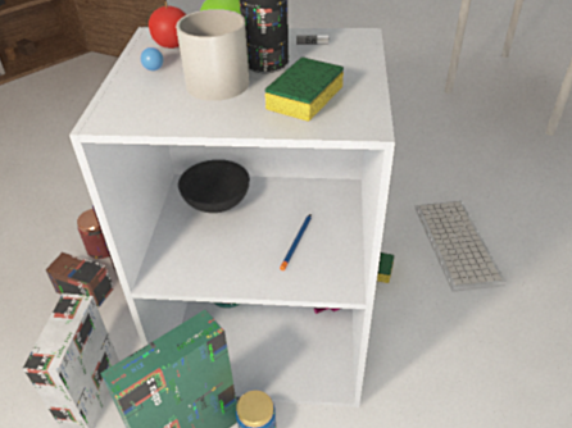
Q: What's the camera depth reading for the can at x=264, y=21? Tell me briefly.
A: Approximately 0.741 metres.
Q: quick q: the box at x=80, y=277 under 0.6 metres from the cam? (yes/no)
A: No
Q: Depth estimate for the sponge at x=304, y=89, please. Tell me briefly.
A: Looks like 0.698 metres.
